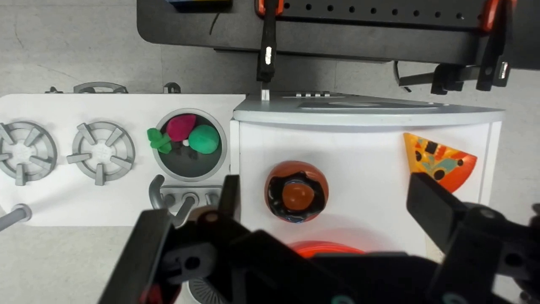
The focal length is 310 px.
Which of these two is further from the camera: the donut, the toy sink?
the toy sink
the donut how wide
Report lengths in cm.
about 5.8 centimeters
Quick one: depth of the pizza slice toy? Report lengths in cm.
about 28.6 centimeters
